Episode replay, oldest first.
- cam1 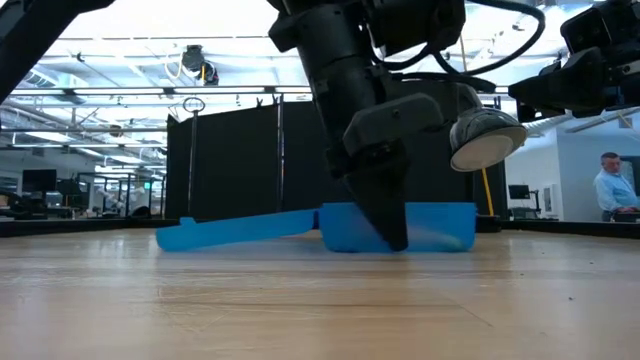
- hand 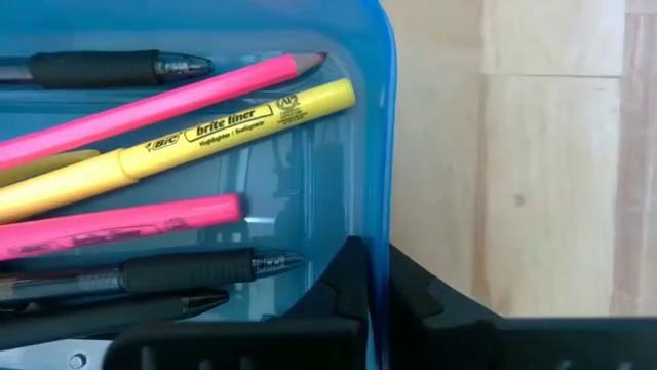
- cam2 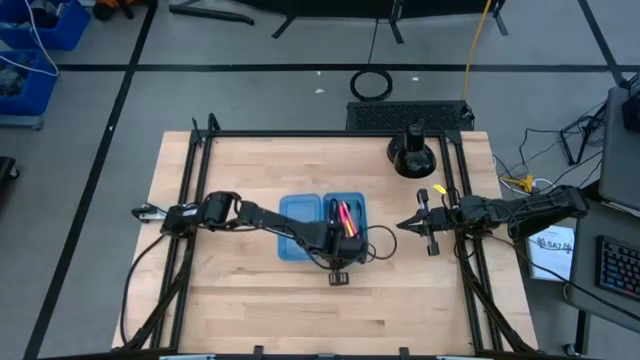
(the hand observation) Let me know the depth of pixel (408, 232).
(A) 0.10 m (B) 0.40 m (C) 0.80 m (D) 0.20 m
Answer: (A) 0.10 m
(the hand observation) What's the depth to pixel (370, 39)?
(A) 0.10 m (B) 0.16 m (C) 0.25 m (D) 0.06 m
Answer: (A) 0.10 m
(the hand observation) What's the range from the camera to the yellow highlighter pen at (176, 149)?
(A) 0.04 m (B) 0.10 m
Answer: (B) 0.10 m
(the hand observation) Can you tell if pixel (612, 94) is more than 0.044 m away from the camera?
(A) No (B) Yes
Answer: (B) Yes
